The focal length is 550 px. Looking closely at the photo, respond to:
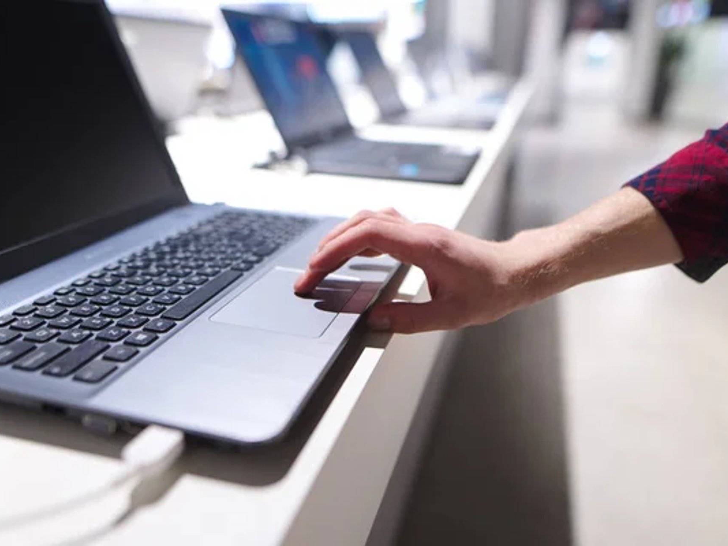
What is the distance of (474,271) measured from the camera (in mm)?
475

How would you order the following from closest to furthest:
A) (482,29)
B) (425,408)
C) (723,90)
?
1. (425,408)
2. (482,29)
3. (723,90)

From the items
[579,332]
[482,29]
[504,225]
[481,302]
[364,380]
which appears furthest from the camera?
[482,29]

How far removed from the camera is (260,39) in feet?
3.57

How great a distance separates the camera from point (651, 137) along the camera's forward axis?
4553 mm

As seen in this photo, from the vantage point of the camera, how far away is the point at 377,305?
1.46 feet

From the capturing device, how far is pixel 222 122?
4.82 feet

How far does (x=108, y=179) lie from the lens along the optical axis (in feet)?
1.99

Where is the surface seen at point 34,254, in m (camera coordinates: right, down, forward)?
(-0.30, -0.02, 0.49)

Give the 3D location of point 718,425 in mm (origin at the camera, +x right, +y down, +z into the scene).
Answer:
(779, 335, 1234)

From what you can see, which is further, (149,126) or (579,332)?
(579,332)

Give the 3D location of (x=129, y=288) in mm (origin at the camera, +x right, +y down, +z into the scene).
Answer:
(-187, 13, 434)

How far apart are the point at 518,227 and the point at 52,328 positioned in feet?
7.09

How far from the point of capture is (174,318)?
1.29 ft

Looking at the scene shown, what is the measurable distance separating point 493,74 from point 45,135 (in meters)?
3.52

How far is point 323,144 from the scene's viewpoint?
3.70 feet

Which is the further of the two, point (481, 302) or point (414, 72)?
point (414, 72)

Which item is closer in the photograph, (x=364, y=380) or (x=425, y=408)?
(x=364, y=380)

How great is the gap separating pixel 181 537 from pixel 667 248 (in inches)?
21.8

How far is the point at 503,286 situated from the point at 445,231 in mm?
74

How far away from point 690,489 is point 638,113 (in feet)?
17.6

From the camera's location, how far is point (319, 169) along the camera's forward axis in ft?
3.03

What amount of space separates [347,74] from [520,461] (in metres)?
1.95
